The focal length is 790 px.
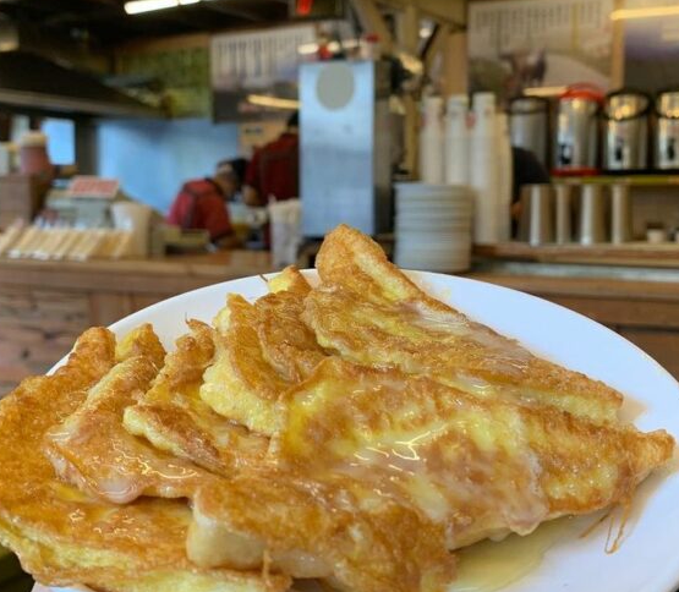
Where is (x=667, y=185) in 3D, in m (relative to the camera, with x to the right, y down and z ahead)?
(2.41, -0.82, 5.79)

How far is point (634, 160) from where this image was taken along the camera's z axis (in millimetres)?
5647

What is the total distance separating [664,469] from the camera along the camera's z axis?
0.72m

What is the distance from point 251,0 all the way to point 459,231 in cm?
527

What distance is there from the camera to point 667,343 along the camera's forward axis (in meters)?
2.46

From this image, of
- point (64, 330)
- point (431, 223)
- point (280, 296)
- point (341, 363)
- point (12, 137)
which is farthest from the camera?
point (12, 137)

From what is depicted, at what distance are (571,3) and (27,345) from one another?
198 inches

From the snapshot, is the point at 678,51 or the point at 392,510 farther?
the point at 678,51

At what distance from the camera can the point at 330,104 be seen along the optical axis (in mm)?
3256

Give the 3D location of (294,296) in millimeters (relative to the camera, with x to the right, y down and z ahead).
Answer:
(-52, 0, 911)

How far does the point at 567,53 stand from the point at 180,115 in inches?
169

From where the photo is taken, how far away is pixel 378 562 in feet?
1.87

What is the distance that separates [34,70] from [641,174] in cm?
550

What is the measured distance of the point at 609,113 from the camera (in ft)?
18.7

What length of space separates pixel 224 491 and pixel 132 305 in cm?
279

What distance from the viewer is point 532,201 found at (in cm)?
303

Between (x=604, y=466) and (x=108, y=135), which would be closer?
(x=604, y=466)

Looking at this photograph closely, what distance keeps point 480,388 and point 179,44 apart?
340 inches

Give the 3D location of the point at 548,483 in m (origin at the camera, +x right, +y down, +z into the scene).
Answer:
(0.17, 0.15, 0.66)

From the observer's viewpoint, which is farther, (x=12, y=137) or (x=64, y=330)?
(x=12, y=137)

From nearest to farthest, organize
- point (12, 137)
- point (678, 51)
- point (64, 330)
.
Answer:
point (64, 330), point (678, 51), point (12, 137)

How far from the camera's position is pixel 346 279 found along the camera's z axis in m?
0.96

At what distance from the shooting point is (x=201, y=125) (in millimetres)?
8521
